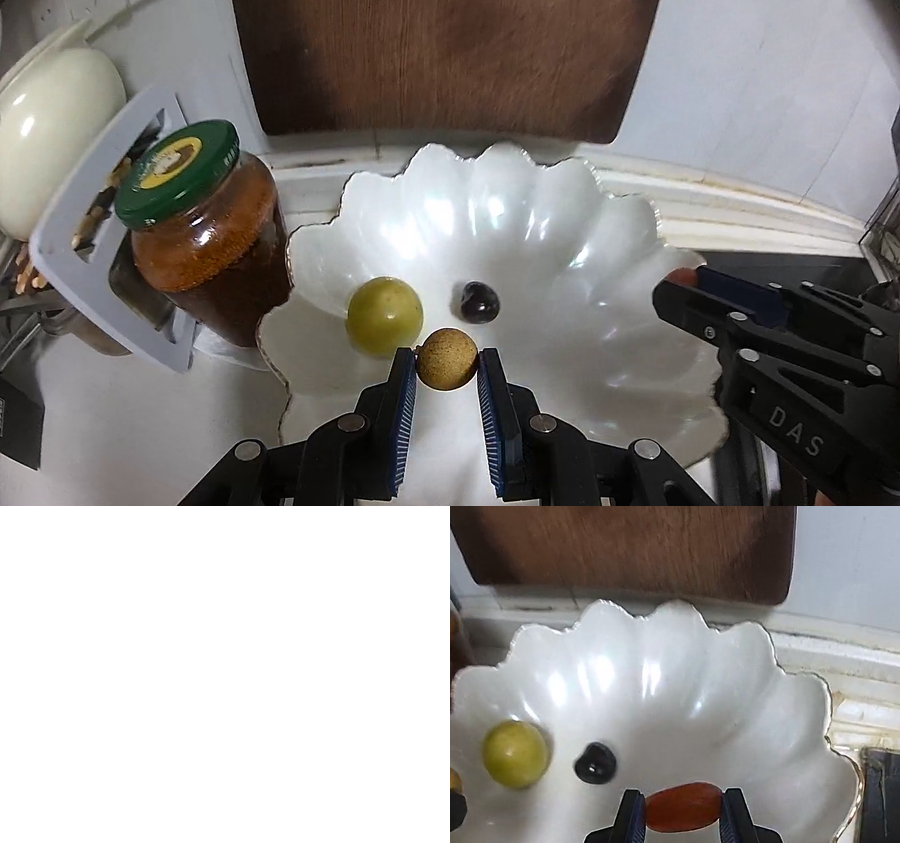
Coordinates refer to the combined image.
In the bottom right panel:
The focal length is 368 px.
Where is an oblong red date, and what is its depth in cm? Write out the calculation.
Pixel: (684, 807)
Opposite edges: (681, 785), (686, 832)
Span in the image = sqrt((686 - 681)**2 + (832 - 785)**2) = 47 px
Real span ~ 1.6 cm
Distance = focal length * real span / span in the image = 368 * 1.6 / 47 = 12.5 cm
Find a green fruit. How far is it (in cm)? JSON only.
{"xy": [514, 747], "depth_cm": 22.9}
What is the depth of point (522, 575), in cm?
26.1
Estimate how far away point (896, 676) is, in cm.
24.6
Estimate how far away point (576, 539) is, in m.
0.221
